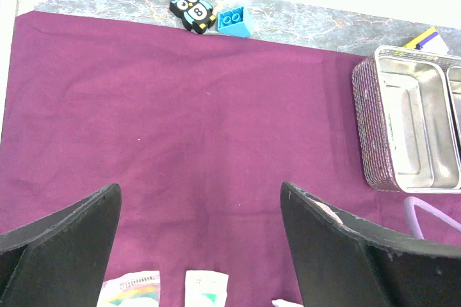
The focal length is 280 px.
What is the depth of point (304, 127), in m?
0.474
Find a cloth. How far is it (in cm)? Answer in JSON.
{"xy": [184, 115], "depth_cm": 42.6}
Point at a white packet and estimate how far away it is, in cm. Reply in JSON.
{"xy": [207, 283], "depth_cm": 38.0}
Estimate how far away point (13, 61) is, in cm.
38.2
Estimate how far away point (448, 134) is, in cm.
49.5
